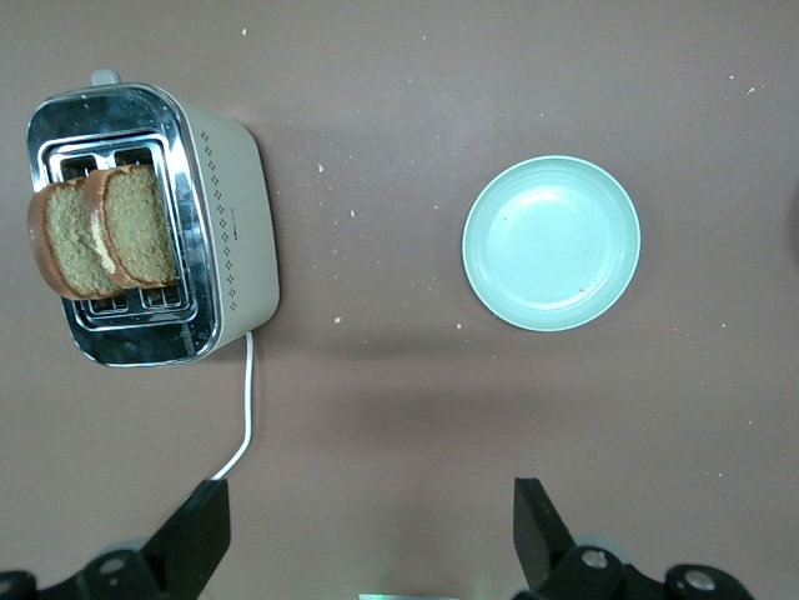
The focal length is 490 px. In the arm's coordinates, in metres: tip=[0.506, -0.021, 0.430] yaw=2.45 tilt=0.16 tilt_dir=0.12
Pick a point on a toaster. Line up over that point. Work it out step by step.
Toaster: pixel (112, 124)
Where the gripper would land: (433, 283)
Gap right in the picture: about -0.260 m
Gap up in the picture: about 0.168 m
Picture right, in the arm's axes = (cos(yaw), sin(yaw)) = (cos(2.45), sin(2.45)) = (-0.770, 0.638)
Picture up, in the arm's axes = (-sin(yaw), cos(yaw)) = (-0.638, -0.770)
Move = gap right * picture right + gap up * picture up = -0.260 * (-0.770, 0.638) + 0.168 * (-0.638, -0.770) = (0.093, -0.295) m
New position = tip + move = (0.506, -0.021) + (0.093, -0.295) = (0.599, -0.316) m
Distance to move = sqrt(0.093^2 + (-0.295)^2) = 0.309 m
Lined up before moving (within 0.02 m)? 0.309 >= 0.02, so no
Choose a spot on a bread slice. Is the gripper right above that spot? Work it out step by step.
Bread slice: pixel (126, 218)
Where the gripper would land: (433, 283)
Gap right in the picture: about -0.242 m
Gap up in the picture: about 0.089 m
Picture right, in the arm's axes = (cos(yaw), sin(yaw)) = (cos(2.45), sin(2.45)) = (-0.770, 0.638)
Picture up, in the arm's axes = (-sin(yaw), cos(yaw)) = (-0.638, -0.770)
Move = gap right * picture right + gap up * picture up = -0.242 * (-0.770, 0.638) + 0.089 * (-0.638, -0.770) = (0.130, -0.223) m
New position = tip + move = (0.506, -0.021) + (0.130, -0.223) = (0.636, -0.244) m
Distance to move = sqrt(0.130^2 + (-0.223)^2) = 0.258 m
Lined up (within 0.02 m)? 0.258 >= 0.02, so no
